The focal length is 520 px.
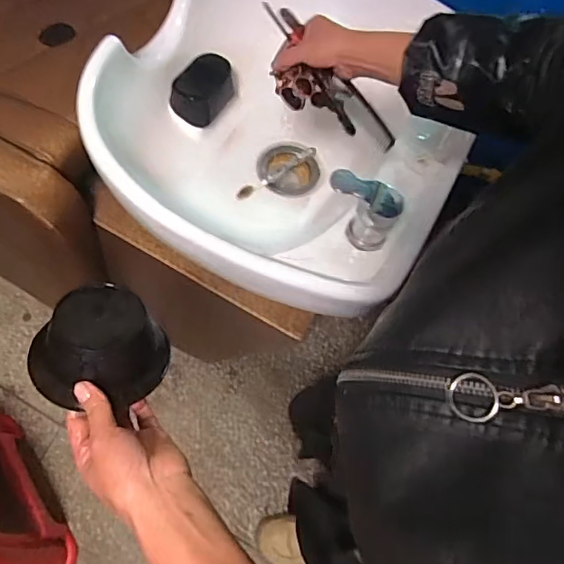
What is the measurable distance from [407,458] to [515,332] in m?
0.08

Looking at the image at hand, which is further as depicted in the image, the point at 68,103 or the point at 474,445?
the point at 68,103

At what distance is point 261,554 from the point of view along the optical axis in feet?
3.89

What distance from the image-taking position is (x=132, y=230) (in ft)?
2.70

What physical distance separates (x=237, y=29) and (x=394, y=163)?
372mm

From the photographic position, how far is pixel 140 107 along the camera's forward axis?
77.3 cm

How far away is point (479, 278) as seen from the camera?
27.8cm

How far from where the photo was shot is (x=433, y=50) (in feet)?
1.56

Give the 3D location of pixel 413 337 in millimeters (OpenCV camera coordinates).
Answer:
(66, 27, 288)

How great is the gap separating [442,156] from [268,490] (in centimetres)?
85.8

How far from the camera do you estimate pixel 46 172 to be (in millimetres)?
711

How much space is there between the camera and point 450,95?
483mm

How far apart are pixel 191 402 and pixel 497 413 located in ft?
3.60

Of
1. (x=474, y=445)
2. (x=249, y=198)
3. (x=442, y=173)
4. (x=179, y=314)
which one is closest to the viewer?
(x=474, y=445)

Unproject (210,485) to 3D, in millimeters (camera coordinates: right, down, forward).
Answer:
(-166, 448, 1222)

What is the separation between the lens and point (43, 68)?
80.3cm

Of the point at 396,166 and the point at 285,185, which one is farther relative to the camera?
the point at 285,185

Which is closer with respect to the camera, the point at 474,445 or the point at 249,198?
the point at 474,445

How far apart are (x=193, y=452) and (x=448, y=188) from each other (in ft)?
2.78

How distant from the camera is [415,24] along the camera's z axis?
90.6 centimetres

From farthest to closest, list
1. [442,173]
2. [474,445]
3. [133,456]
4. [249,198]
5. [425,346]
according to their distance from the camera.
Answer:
[249,198] > [442,173] > [133,456] > [425,346] > [474,445]

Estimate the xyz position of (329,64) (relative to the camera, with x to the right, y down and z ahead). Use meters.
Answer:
(0.051, -0.243, 0.571)

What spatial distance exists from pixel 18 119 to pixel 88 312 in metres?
0.49
